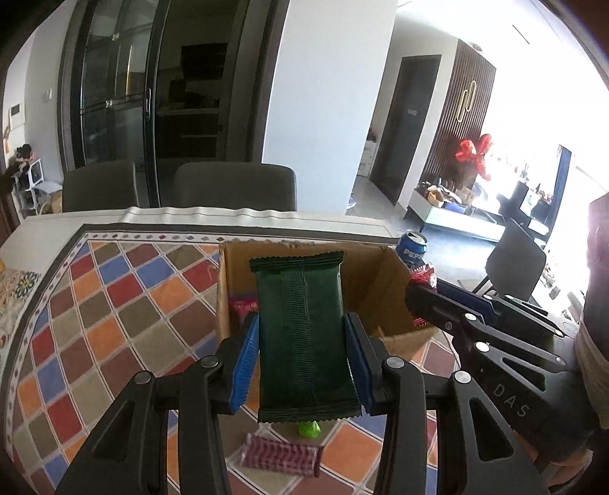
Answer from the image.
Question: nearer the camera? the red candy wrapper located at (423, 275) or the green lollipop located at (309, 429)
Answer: the red candy wrapper

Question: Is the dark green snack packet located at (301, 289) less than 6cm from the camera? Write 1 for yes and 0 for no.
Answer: 0

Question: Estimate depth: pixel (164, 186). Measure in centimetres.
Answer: 216cm, roughly.

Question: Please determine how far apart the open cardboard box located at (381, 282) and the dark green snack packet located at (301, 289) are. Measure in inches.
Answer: The distance is about 10in.

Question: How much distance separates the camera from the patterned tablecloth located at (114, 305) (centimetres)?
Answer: That's 31cm.

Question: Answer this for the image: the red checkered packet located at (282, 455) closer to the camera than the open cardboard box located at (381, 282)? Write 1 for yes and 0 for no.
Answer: 1

